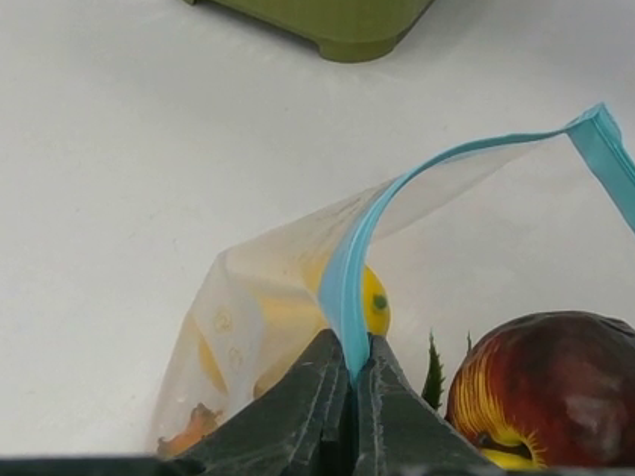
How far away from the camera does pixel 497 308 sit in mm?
410

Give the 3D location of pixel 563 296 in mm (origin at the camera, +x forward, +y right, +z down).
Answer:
(415, 160, 38)

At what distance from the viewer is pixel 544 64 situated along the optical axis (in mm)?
581

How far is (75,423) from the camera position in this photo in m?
0.368

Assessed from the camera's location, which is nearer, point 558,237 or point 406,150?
point 558,237

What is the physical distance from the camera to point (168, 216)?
0.461m

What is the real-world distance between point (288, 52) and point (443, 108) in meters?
0.141

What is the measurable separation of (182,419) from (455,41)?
16.22 inches

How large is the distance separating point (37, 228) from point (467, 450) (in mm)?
423

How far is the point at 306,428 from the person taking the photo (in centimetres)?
8.9

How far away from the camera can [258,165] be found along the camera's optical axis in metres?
0.492

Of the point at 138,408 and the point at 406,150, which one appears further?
the point at 406,150

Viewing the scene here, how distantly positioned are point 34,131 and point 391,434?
482mm

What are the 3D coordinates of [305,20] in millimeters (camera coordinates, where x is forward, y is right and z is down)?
(542, -8, -175)

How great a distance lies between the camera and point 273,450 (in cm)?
8.1

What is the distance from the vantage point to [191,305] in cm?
41.4

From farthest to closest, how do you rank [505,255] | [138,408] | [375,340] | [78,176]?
[78,176]
[505,255]
[138,408]
[375,340]

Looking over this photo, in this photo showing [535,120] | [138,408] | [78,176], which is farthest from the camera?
[535,120]

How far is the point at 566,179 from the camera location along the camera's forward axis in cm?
47.0

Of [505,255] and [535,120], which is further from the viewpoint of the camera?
[535,120]

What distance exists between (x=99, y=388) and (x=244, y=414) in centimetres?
31.3

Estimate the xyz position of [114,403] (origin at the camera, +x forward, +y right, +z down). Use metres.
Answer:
(0.375, -0.113, 0.093)

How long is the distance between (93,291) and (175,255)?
0.055m
